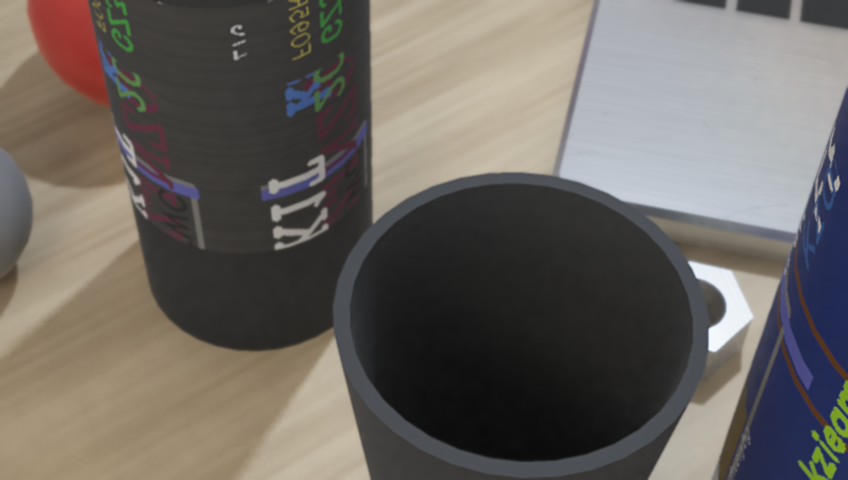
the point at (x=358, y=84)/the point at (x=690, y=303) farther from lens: The point at (x=358, y=84)
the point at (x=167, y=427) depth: 34.9 cm
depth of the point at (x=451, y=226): 28.4 cm
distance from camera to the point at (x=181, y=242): 33.5 cm
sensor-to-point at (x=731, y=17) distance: 42.8 cm
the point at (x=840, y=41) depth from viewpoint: 42.2 cm
